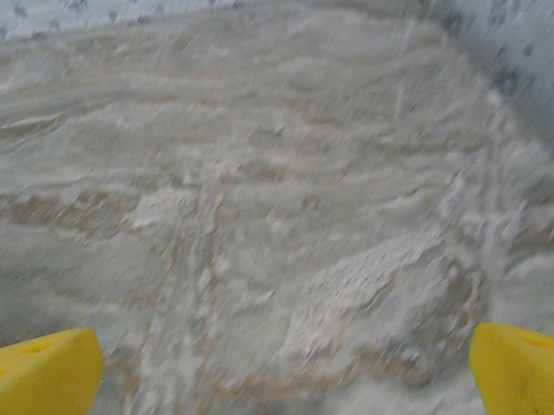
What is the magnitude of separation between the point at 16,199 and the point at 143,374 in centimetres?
17.6

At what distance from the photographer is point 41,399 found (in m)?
0.074

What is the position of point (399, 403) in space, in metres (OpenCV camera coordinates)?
(0.077, 0.124, 0.234)

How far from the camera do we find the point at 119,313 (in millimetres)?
257

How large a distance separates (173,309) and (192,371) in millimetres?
44

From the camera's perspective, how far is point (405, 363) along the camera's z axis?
247mm

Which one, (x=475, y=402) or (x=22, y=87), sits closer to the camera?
(x=475, y=402)

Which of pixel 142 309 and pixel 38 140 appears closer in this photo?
pixel 142 309

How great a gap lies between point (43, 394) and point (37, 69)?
39.7 centimetres

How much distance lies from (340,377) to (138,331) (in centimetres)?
13.7

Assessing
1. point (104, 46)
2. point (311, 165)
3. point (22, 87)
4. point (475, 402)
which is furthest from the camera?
point (104, 46)

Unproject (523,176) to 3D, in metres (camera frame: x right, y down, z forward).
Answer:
(0.221, -0.027, 0.328)

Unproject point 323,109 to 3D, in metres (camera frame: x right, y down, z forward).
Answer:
(0.045, -0.094, 0.360)

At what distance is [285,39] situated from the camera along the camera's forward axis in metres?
0.412

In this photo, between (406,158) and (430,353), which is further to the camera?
(406,158)

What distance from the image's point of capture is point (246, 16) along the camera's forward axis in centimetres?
43.0

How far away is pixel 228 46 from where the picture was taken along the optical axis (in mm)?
402

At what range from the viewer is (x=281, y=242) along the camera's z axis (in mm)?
288

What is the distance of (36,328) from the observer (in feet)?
0.820

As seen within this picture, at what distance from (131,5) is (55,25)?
8.6cm

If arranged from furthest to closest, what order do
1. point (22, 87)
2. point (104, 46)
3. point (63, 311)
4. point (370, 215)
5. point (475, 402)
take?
1. point (104, 46)
2. point (22, 87)
3. point (370, 215)
4. point (63, 311)
5. point (475, 402)

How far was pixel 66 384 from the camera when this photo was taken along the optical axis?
0.082 metres

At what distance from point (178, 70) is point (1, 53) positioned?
0.605 feet
